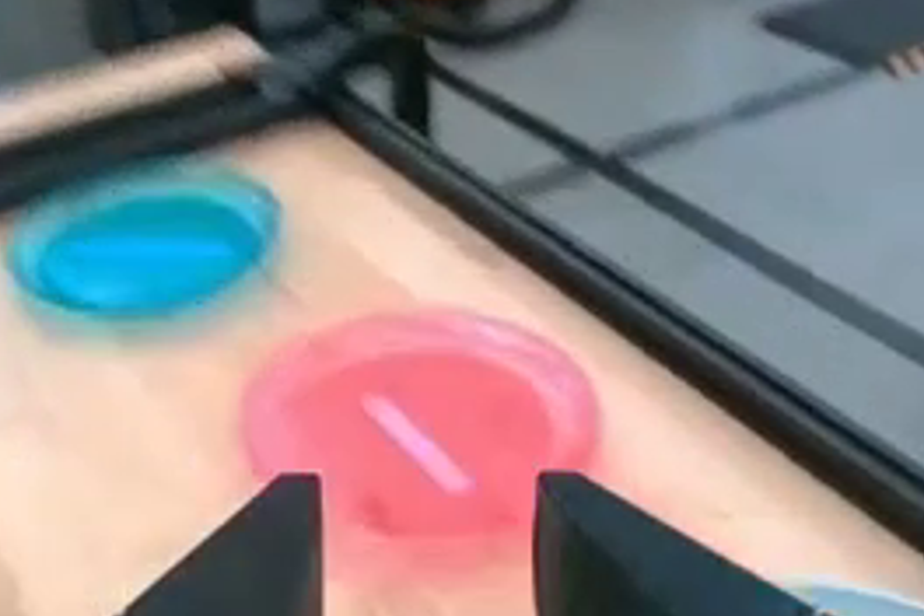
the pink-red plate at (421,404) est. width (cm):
15
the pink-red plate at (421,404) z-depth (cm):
51
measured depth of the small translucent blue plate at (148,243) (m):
0.64
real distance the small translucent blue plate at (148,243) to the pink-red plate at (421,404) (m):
0.21
